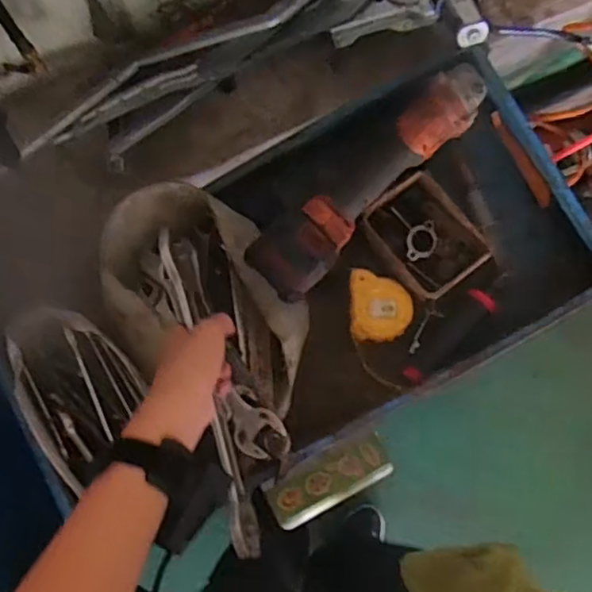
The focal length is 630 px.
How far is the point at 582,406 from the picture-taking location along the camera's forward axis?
5.478 ft

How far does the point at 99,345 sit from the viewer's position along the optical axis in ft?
2.240

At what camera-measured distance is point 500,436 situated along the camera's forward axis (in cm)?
169.0

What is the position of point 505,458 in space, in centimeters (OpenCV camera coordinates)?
(56.1, 43.5, 169.7)

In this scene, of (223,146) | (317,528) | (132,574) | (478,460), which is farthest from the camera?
(478,460)

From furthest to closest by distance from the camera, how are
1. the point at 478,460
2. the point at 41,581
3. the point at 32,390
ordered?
1. the point at 478,460
2. the point at 32,390
3. the point at 41,581

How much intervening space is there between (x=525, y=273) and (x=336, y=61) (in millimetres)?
361

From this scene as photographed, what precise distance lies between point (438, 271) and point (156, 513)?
46.0 cm

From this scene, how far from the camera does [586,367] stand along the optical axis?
164.1cm

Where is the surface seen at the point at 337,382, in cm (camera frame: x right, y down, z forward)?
(5.1, 10.6, 76.9)

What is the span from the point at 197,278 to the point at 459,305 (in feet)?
1.027

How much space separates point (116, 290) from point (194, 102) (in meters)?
0.256

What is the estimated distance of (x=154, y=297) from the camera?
72.2cm

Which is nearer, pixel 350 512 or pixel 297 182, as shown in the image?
pixel 297 182

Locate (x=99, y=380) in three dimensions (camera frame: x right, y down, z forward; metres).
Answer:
(-0.210, 0.091, 0.678)

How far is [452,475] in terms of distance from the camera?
167.7 centimetres

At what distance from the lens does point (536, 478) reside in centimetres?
169.1

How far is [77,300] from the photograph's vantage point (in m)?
0.779

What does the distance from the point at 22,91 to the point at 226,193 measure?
25.4 centimetres

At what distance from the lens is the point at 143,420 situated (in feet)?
1.472

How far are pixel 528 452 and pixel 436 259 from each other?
1.134 meters

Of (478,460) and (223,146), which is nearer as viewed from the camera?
(223,146)

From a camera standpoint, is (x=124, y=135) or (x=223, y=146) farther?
(x=223, y=146)
